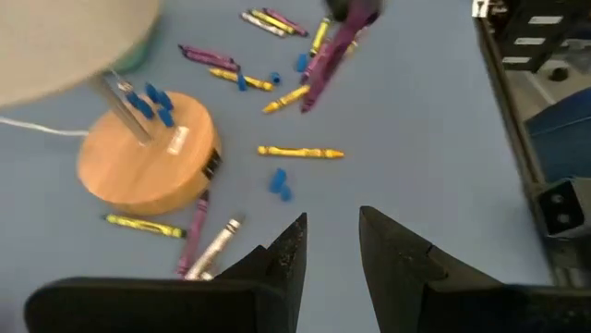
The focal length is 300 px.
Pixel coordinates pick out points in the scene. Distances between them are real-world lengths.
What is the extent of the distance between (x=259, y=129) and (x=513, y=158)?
28.0 cm

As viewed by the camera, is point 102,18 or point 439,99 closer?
point 102,18

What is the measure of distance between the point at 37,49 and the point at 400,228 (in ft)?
0.57

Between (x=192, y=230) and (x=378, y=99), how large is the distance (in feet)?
0.84

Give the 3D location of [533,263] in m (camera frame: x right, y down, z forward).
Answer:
(0.210, 0.083, 0.263)

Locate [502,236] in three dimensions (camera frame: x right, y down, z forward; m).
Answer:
(0.191, 0.062, 0.276)

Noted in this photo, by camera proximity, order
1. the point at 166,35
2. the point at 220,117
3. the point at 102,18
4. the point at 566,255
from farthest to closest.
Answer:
the point at 166,35 → the point at 220,117 → the point at 566,255 → the point at 102,18

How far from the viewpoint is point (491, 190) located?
0.982ft

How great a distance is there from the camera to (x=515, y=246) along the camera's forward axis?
10.67 inches

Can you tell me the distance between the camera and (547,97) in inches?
50.13

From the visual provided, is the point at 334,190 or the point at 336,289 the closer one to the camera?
the point at 336,289

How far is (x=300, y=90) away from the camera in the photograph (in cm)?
36.6

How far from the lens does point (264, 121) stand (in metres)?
0.35

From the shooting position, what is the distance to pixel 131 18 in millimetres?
163

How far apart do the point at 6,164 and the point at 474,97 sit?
554 millimetres

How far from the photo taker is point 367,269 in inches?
3.69

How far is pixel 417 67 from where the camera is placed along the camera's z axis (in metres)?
0.39
